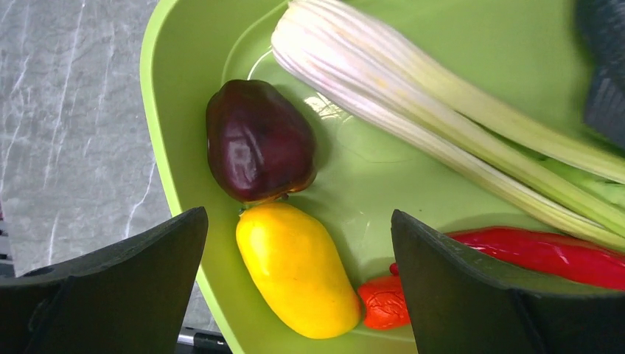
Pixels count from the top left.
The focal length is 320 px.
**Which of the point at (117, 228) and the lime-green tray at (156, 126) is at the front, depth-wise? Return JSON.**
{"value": "lime-green tray at (156, 126)"}

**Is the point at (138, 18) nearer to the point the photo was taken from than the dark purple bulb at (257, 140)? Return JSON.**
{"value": false}

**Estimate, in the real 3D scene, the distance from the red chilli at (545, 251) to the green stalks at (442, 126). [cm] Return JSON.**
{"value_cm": 10.8}

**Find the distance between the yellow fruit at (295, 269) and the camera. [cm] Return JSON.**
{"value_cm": 21.3}

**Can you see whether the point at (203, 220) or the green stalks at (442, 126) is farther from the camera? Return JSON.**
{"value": "green stalks at (442, 126)"}

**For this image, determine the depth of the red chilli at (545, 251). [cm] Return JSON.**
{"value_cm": 20.5}

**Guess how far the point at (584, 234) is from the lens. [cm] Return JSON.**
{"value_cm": 20.8}

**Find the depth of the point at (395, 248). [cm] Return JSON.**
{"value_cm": 14.2}

